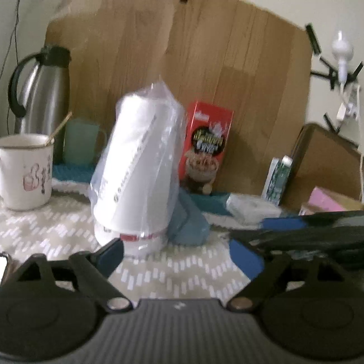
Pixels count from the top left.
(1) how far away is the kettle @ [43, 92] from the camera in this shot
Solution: Maybe 32 centimetres.
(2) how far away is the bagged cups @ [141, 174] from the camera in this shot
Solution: Maybe 17 centimetres.
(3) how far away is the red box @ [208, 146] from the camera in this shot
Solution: Maybe 40 centimetres.
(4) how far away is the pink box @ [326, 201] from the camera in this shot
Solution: Maybe 40 centimetres.
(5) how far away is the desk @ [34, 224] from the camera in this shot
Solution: Maybe 19 centimetres.
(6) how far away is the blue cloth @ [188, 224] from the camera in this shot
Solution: Maybe 25 centimetres.
